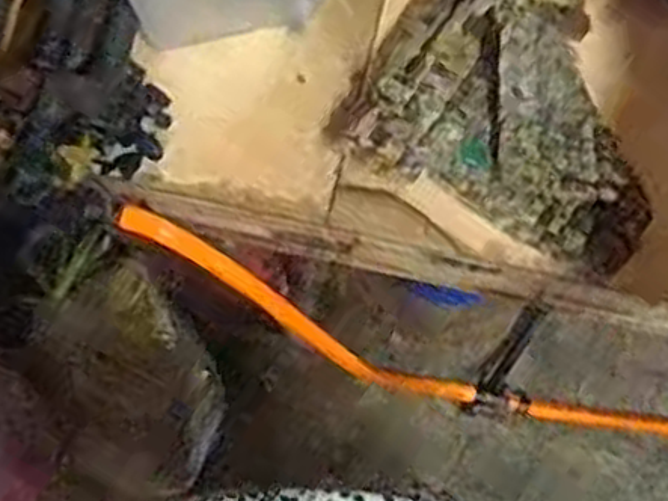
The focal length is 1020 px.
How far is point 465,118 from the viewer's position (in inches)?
26.22

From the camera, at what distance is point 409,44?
0.687m

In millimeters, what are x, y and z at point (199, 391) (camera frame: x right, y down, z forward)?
(-161, 172, 1251)

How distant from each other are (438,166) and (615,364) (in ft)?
2.841

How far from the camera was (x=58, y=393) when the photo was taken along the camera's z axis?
1.073m

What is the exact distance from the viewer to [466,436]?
54.22 inches

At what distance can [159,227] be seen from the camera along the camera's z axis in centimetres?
67.5

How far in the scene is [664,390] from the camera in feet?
4.616

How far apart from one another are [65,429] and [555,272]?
2.028 feet

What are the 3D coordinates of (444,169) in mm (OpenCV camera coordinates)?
(72, -52, 656)

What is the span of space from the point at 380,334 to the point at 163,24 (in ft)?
2.640

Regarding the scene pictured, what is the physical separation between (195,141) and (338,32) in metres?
0.123

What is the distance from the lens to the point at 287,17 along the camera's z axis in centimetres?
70.2

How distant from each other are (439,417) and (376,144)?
792 millimetres

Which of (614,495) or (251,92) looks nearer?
(251,92)

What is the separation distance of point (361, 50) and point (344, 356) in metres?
0.257

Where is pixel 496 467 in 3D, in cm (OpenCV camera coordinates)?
(22.2, 29.3, 135.5)

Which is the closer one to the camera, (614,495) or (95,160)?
(95,160)

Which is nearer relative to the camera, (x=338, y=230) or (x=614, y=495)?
(x=338, y=230)

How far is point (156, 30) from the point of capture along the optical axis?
2.232 feet

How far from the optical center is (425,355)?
55.19 inches
